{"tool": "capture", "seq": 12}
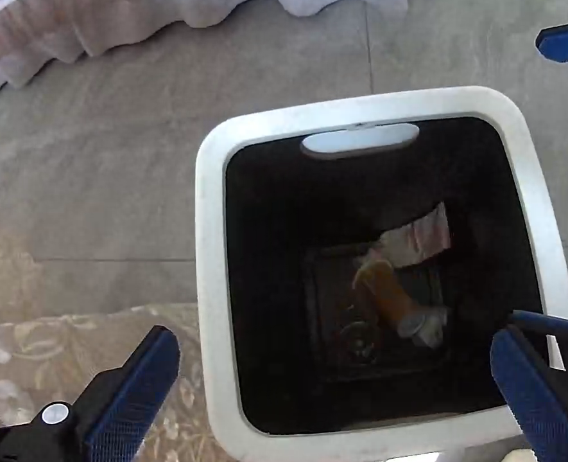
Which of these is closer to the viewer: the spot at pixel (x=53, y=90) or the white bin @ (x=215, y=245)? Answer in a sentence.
The white bin @ (x=215, y=245) sits closer.
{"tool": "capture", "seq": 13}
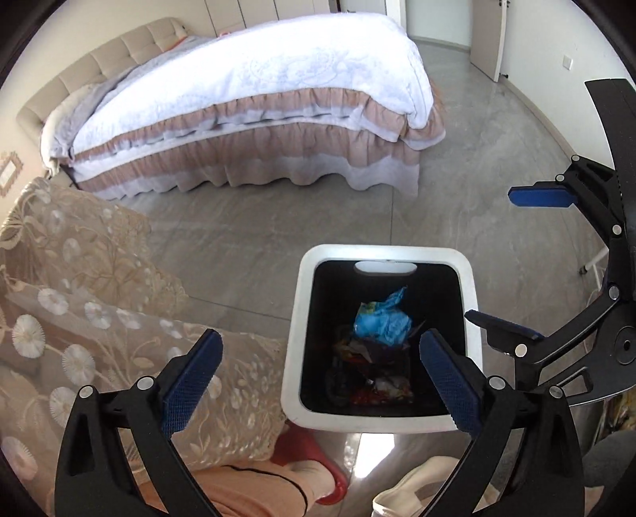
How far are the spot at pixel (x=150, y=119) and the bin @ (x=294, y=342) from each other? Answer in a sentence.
I'd say 795 millimeters.
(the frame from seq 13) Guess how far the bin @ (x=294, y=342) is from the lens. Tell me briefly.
237 millimeters, roughly.
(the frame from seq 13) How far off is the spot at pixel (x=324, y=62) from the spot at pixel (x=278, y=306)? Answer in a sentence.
They're about 552 millimeters apart.
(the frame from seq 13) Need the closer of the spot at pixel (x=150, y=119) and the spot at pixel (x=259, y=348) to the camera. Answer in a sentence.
It's the spot at pixel (x=259, y=348).
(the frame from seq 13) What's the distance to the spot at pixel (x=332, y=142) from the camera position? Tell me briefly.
Depth: 562 millimeters.
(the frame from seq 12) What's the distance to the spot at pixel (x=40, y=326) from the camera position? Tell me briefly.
Roughly 194 millimeters.
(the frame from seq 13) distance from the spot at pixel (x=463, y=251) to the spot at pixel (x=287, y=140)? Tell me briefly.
Close to 546 millimeters.
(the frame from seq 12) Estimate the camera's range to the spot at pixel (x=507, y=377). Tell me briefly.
Roughly 87 millimeters.
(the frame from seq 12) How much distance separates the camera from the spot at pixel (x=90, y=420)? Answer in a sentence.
The depth is 72 millimeters.
